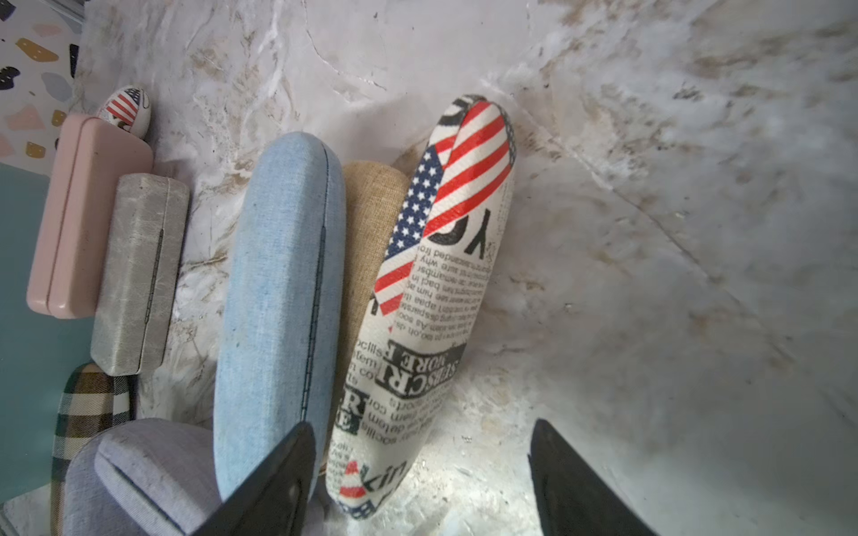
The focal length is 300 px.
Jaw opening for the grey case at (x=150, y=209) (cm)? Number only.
6.1
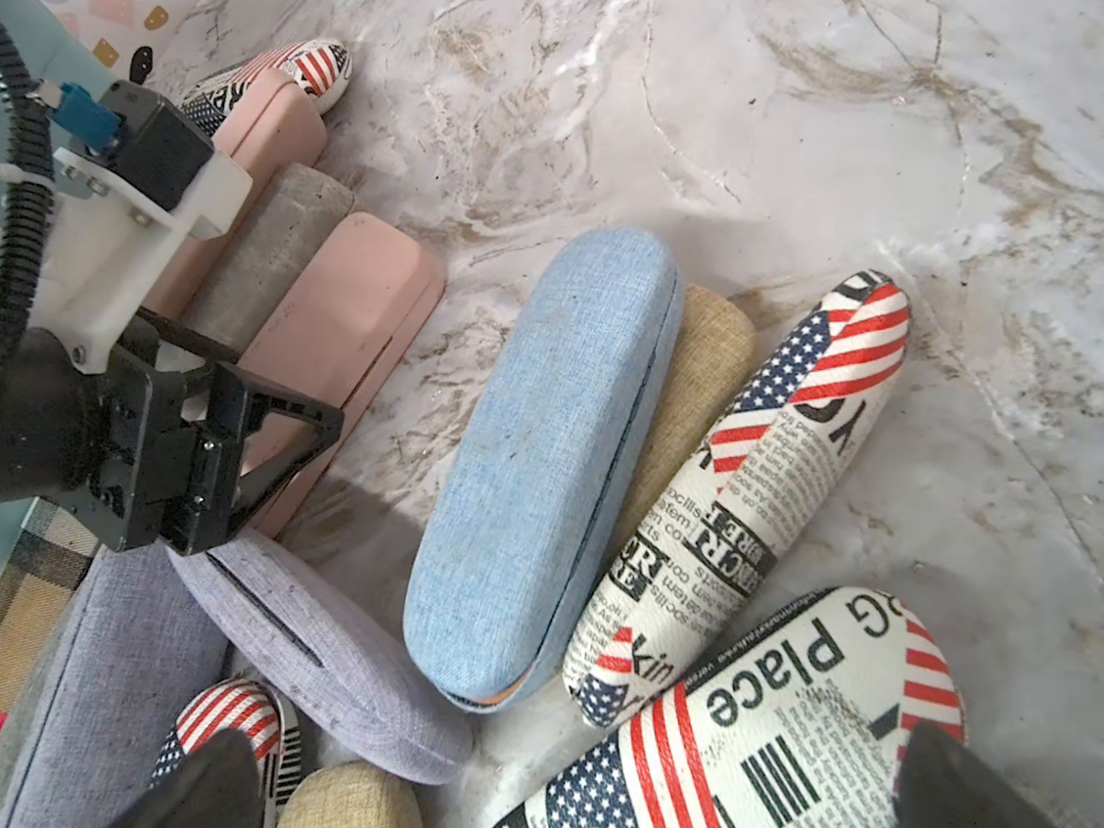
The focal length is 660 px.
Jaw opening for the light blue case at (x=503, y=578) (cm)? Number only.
5.8
